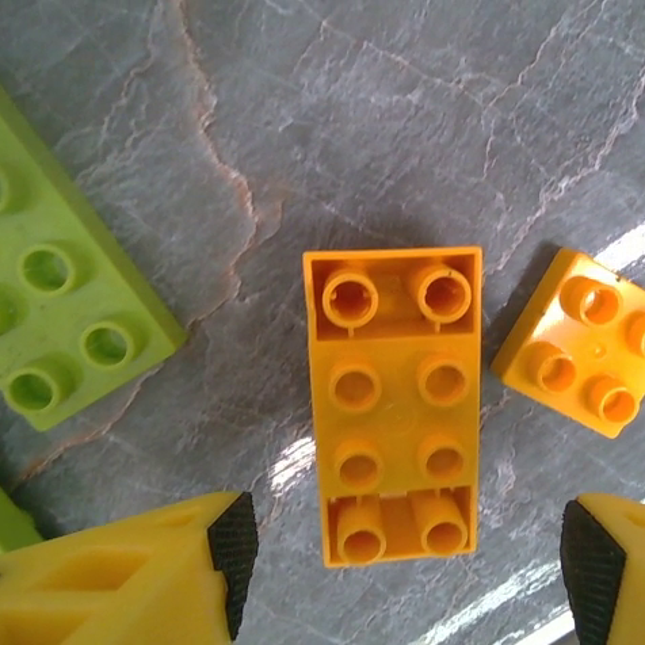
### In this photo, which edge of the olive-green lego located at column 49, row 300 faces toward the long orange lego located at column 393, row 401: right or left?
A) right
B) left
A

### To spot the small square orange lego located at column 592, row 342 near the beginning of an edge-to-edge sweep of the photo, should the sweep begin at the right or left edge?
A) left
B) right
B

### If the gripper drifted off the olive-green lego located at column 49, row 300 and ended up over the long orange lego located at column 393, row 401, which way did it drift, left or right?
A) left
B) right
B

